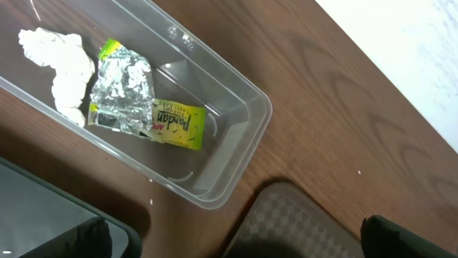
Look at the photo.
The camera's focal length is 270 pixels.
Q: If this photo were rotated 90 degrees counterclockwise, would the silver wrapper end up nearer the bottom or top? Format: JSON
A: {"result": "bottom"}
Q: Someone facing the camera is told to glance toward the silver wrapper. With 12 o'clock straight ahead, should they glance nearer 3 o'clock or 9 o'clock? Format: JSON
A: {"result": "3 o'clock"}
